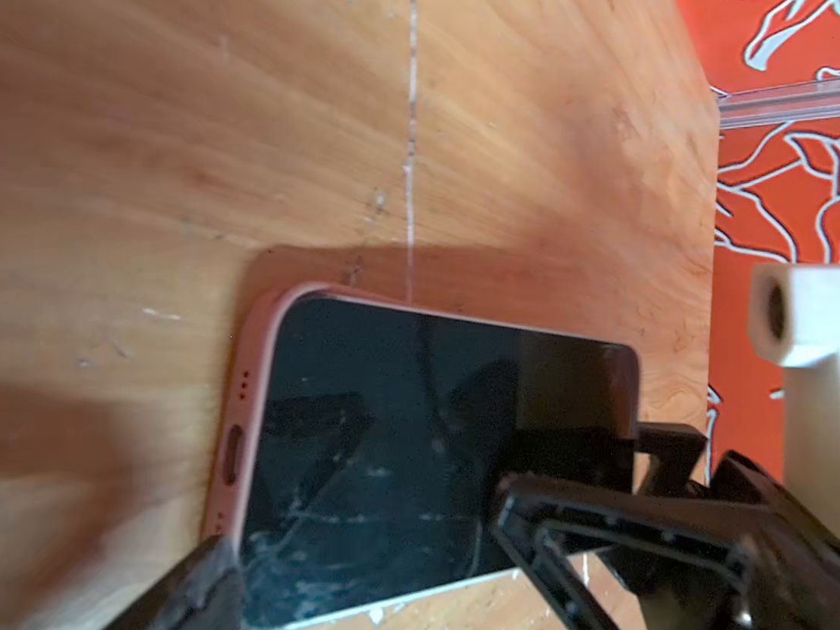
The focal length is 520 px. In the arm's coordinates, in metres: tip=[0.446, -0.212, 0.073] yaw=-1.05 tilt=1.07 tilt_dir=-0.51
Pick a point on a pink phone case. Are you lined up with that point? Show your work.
Pink phone case: at (249, 429)
Going straight down, the gripper lands at: (303, 501)
Error right in the picture ~ -0.012 m
Error up in the picture ~ 0.019 m
Picture right, in the arm's axes = (cos(yaw), sin(yaw)) = (cos(-1.05), sin(-1.05)) = (0.498, -0.867)
Picture up, in the arm's axes = (-sin(yaw), cos(yaw)) = (0.867, 0.498)
Move = error right * picture right + error up * picture up = -0.012 * (0.498, -0.867) + 0.019 * (0.867, 0.498) = (0.010, 0.020) m
Goal = tip + move = (0.446, -0.212) + (0.010, 0.020) = (0.456, -0.192) m
Distance to move = sqrt(0.010**2 + 0.020**2) = 0.022 m
Lined up (within 0.02 m)? 0.022 >= 0.02, so no
